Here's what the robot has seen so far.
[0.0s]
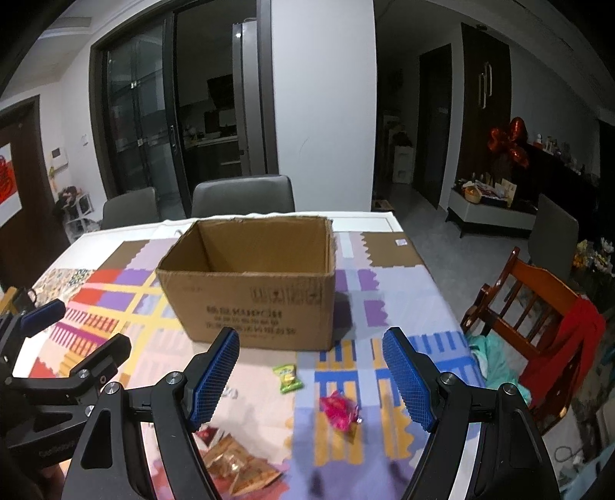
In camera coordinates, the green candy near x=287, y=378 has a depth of 29 cm.
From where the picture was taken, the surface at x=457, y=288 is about 146 cm away.
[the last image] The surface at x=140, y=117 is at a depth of 117 cm.
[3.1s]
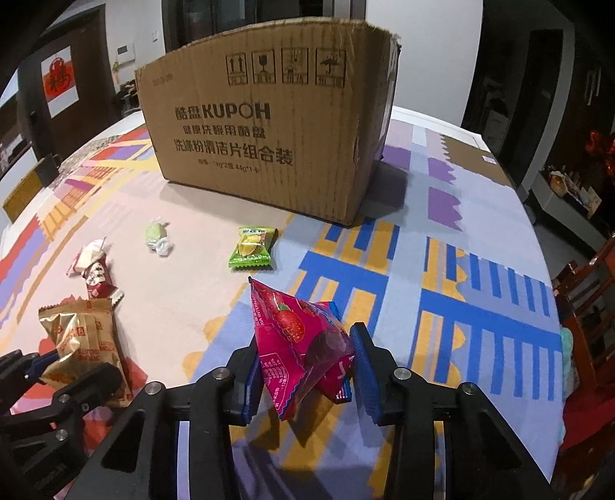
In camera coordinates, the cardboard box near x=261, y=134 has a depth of 15 cm.
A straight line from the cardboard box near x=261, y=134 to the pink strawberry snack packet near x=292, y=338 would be 14 cm long.
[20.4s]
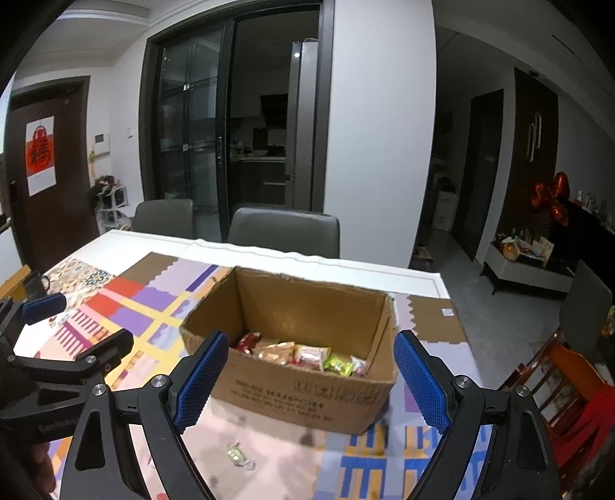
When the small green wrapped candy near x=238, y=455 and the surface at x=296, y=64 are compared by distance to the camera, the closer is the small green wrapped candy near x=238, y=455.
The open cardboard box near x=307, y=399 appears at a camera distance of 22 cm.
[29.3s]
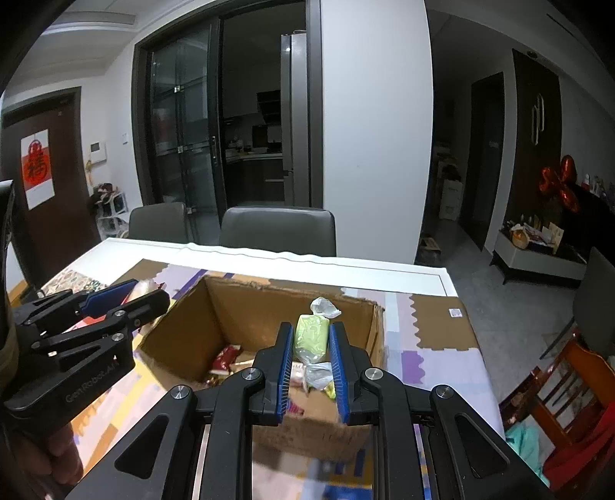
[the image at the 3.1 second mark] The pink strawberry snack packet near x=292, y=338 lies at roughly 8 cm from the camera.
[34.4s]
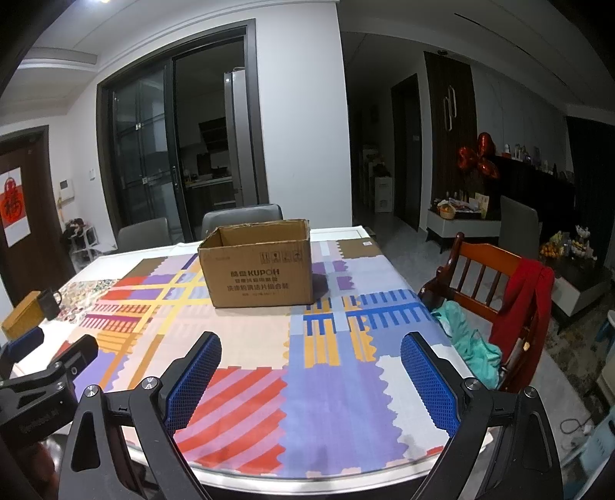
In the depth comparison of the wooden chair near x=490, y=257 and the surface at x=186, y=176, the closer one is the wooden chair near x=490, y=257.
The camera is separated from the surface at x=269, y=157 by 149 cm.
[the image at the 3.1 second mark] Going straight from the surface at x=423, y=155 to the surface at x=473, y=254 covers 19 cm.
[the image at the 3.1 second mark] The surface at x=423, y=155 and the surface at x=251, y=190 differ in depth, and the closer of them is the surface at x=251, y=190.
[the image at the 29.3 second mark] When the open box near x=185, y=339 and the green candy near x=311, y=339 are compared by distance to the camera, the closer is the green candy.
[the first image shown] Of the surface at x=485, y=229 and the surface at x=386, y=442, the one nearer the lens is the surface at x=386, y=442.
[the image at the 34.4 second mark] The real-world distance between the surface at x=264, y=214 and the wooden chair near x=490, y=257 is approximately 86 cm.
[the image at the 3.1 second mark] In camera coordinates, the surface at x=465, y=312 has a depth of 14 cm.
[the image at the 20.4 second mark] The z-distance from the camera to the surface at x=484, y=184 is 213 cm.
